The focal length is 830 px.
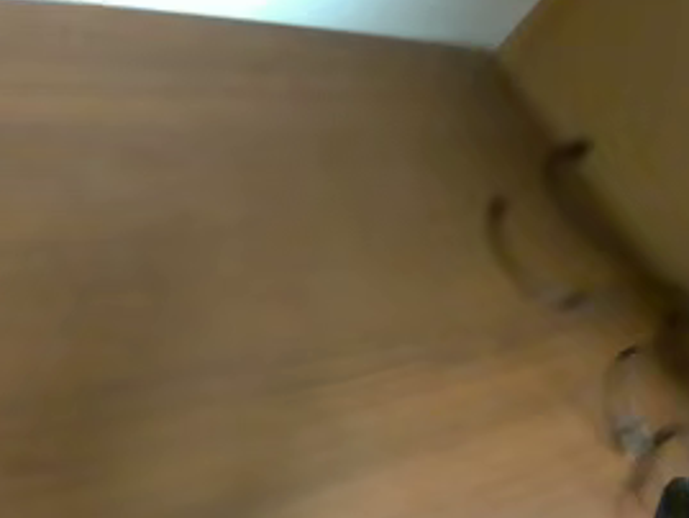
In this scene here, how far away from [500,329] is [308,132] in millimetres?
264

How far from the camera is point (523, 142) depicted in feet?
3.501

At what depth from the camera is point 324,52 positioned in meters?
0.927

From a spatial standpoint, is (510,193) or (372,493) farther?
(510,193)

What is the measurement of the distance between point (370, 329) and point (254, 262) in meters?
0.113

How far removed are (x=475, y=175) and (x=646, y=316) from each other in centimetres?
25.4

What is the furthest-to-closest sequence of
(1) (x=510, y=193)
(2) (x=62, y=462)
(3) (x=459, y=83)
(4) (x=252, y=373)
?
1. (3) (x=459, y=83)
2. (1) (x=510, y=193)
3. (4) (x=252, y=373)
4. (2) (x=62, y=462)

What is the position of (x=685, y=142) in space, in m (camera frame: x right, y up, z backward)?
(0.405, 0.140, -1.028)

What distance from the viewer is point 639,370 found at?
35.38 inches

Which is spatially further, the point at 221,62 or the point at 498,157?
the point at 498,157

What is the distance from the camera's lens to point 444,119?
0.989 m

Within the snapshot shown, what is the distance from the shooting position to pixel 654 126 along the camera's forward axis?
105.5 centimetres

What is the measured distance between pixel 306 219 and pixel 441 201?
0.198 meters

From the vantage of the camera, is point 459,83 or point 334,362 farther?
point 459,83

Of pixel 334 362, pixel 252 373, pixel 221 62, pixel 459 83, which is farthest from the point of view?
pixel 459 83

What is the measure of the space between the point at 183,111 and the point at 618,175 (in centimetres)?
61.3

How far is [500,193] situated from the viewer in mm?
958

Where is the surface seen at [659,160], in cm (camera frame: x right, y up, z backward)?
(38.4, 12.2, -105.4)

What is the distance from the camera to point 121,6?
2.520 feet

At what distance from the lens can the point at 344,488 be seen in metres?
0.592

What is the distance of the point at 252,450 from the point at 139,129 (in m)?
0.288

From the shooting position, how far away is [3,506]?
449 millimetres

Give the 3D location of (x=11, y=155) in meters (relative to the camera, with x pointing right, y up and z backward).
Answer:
(-0.246, 0.076, -0.591)
